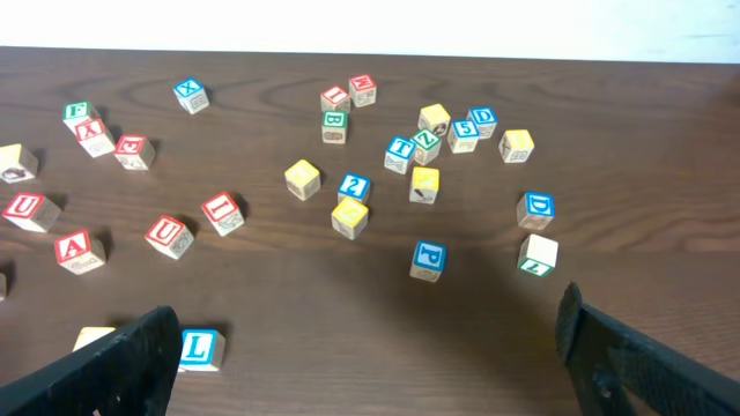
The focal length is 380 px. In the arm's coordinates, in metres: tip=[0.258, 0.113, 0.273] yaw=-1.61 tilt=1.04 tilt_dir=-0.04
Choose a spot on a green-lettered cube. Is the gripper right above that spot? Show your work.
Green-lettered cube: pixel (538, 253)
Going straight down, the gripper lands: below the picture
Gap right in the picture ≈ 0.180 m
Gap up in the picture ≈ 0.161 m
Picture right, in the arm's axes = (cos(yaw), sin(yaw)) = (cos(-1.61), sin(-1.61)) = (-0.039, -0.999)
Picture up, in the arm's axes = (-sin(yaw), cos(yaw)) = (0.999, -0.039)
Move = gap right × picture right + gap up × picture up = 0.180 × (-0.039, -0.999) + 0.161 × (0.999, -0.039) = (0.154, -0.186) m
New position = tip + move = (0.258, 0.113) + (0.154, -0.186) = (0.412, -0.073) m
Distance to move = √(0.154² + (-0.186)²) = 0.241 m
Lined up (within 0.02 m)? 0.241 ≥ 0.02, so no
